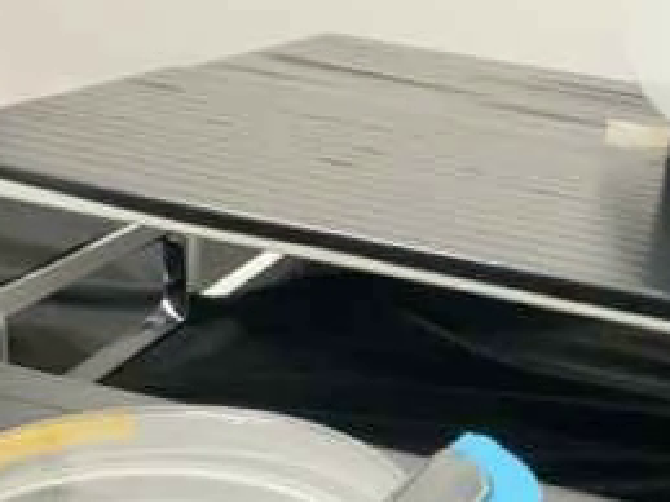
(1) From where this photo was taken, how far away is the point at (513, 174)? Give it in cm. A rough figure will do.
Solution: Somewhere near 56 cm.
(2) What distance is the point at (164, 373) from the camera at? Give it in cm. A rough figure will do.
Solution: It's 71 cm away.
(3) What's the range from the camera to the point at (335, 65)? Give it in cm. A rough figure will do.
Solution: 82 cm.
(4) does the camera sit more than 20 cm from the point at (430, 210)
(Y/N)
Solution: Y
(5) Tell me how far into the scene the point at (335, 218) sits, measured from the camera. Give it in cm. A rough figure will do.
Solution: About 46 cm.
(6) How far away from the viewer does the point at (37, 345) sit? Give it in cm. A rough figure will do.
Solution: 72 cm or so.
